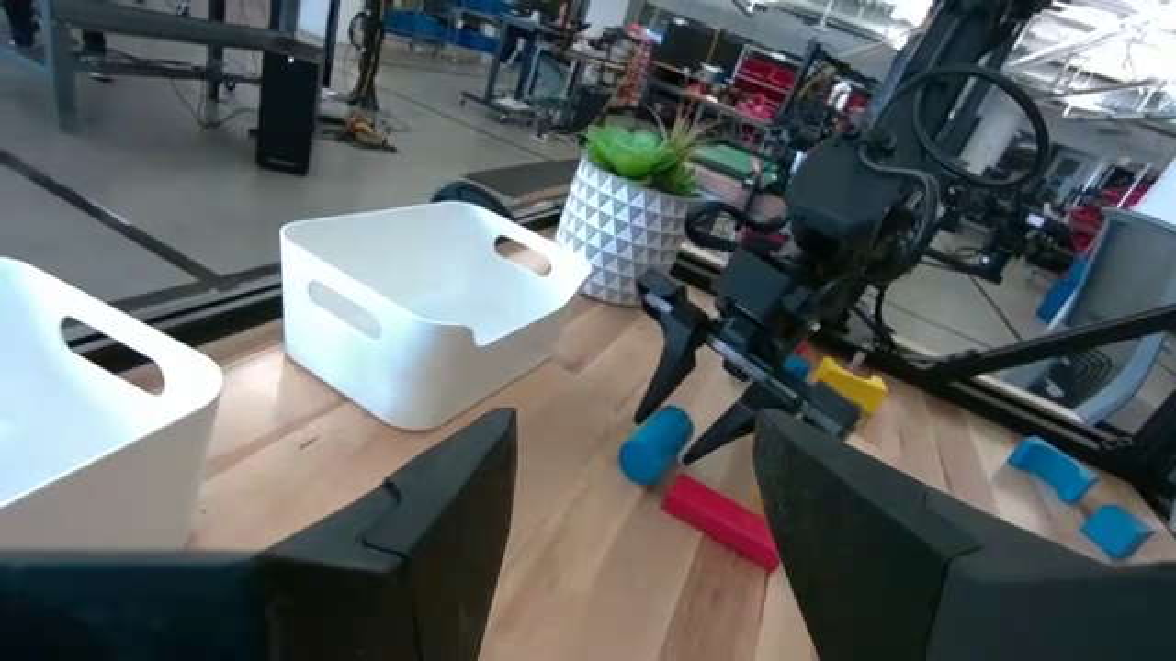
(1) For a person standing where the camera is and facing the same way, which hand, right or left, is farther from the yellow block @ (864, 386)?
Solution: left
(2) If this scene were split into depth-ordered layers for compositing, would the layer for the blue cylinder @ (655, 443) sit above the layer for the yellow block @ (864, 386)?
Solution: yes
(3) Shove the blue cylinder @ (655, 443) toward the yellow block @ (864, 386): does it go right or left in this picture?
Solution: right
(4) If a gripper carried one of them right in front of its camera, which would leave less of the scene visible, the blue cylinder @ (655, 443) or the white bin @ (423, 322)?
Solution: the white bin
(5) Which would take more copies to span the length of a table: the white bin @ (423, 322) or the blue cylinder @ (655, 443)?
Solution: the blue cylinder
